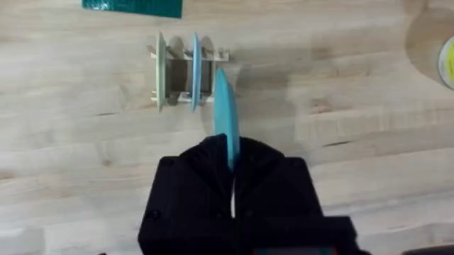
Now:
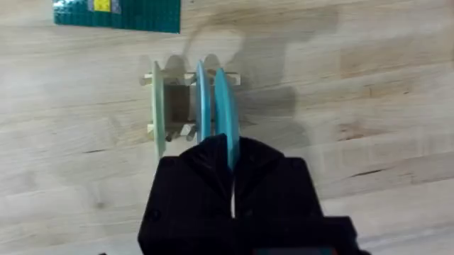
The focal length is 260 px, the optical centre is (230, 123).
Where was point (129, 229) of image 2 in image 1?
[131, 185]
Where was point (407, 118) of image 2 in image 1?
[369, 96]
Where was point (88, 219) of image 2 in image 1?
[95, 174]
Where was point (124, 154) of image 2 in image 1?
[130, 117]
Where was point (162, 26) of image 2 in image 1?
[167, 13]
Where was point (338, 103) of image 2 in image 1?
[310, 81]
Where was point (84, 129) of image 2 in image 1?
[98, 94]
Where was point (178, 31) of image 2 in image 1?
[180, 16]
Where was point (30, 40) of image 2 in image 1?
[62, 20]
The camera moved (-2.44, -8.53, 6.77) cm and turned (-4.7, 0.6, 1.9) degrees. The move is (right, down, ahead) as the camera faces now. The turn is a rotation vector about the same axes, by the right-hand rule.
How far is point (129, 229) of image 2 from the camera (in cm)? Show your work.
In image 1: (131, 185)
Lens distortion: small
Corrected for the turn = (131, 185) rotated by (4.7, -0.6, -1.9) degrees = (131, 166)
Parallax in y = 166 - 229 = -63 px
Pixels from centre = 166 - 123 = 43 px
Depth = (focal length * move down - pixels from centre * move ahead) / parallax = (260 * (-8.53) - 43 * 6.77) / (-63) = (-2217.8 - 291.11) / (-63) = -2508.91 / (-63) = 39.8 cm
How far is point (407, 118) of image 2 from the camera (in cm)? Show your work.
In image 1: (369, 96)
Lens distortion: small
Corrected for the turn = (369, 96) rotated by (4.7, -0.6, -1.9) degrees = (366, 70)
Parallax in y = 70 - 118 = -48 px
Pixels from centre = 70 - 123 = -53 px
Depth = (focal length * move down - pixels from centre * move ahead) / parallax = (260 * (-8.53) - (-53) * 6.77) / (-48) = (-2217.8 - (-358.81)) / (-48) = -1858.99 / (-48) = 38.7 cm
